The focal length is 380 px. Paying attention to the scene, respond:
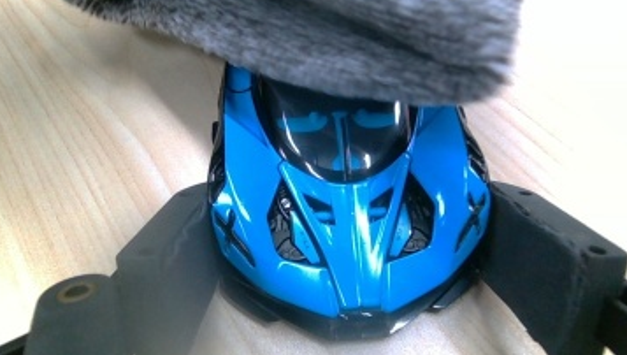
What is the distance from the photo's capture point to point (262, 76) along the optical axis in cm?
8.9

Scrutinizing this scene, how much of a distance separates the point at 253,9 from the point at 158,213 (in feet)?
0.188

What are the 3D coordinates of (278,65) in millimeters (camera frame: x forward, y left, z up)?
(93, 8, 27)

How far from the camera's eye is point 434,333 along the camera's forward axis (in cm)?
9.4

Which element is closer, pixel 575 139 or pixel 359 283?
pixel 359 283

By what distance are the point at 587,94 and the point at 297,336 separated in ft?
0.424

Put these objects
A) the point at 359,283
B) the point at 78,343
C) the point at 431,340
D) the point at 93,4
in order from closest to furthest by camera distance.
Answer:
1. the point at 78,343
2. the point at 359,283
3. the point at 431,340
4. the point at 93,4

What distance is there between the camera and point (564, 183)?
116mm

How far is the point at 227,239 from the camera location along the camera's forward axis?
0.251ft

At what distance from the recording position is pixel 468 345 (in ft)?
0.304

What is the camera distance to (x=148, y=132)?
12.8cm

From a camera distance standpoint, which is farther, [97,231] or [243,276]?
[97,231]

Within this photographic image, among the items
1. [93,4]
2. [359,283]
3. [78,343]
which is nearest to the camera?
[78,343]

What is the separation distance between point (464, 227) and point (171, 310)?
0.188 ft

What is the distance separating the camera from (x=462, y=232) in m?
0.076

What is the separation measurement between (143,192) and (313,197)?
0.065 meters

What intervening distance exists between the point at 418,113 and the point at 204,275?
0.057 m

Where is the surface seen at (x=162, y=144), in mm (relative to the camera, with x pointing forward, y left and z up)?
(126, 50, 11)

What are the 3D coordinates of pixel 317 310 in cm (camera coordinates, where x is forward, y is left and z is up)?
(7.2, -0.1, -2.5)

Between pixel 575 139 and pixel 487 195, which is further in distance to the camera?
pixel 575 139

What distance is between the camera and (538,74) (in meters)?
0.140

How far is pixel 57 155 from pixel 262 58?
0.082 metres

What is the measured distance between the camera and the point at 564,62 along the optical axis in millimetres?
143
